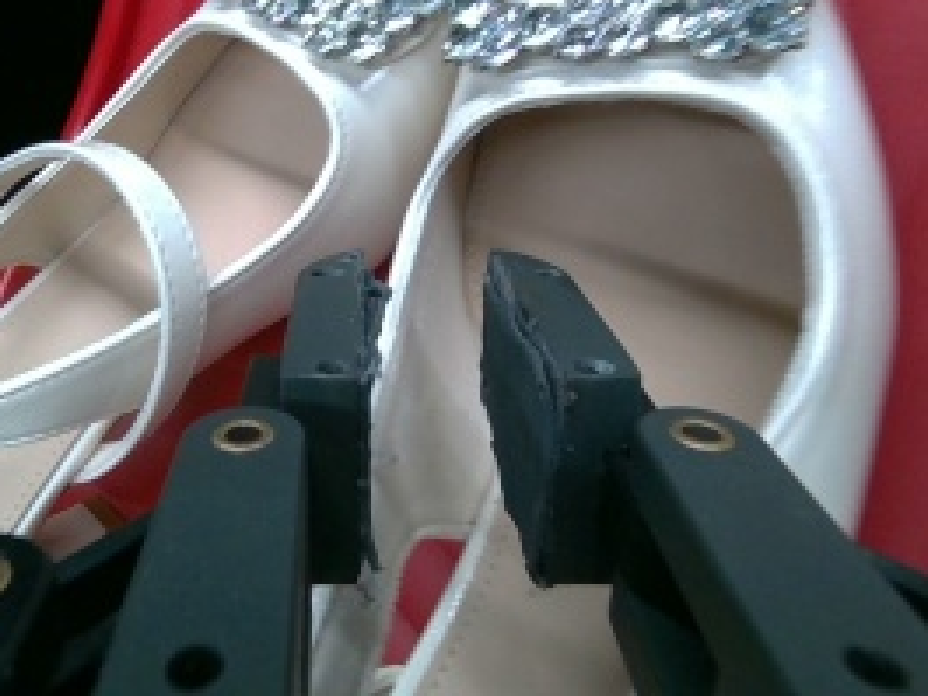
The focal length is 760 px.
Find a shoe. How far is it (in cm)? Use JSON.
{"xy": [660, 162], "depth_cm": 13.7}
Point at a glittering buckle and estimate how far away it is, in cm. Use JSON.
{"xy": [737, 22], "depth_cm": 11.3}
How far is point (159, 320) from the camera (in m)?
0.138
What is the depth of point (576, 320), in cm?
8.8
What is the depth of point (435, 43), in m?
0.147
